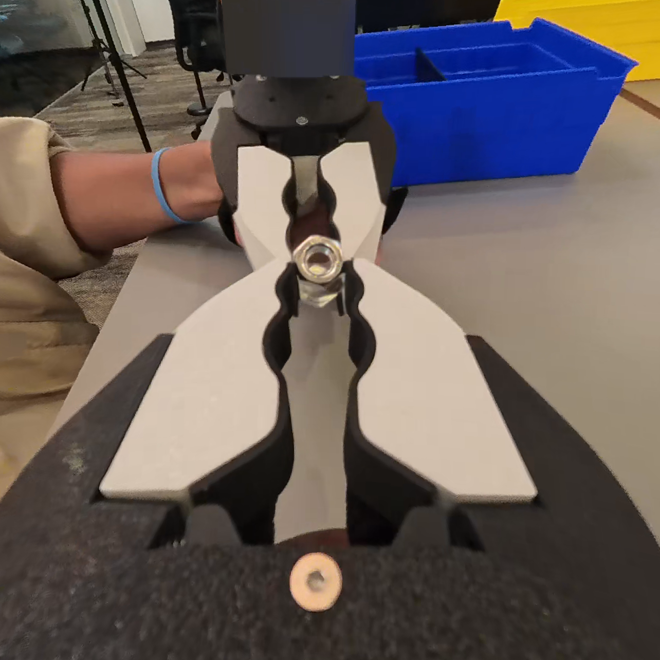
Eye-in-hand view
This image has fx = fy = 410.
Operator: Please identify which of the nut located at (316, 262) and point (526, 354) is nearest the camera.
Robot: It looks like the nut located at (316, 262) is nearer.
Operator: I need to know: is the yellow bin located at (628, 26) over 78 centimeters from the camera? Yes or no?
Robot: No.
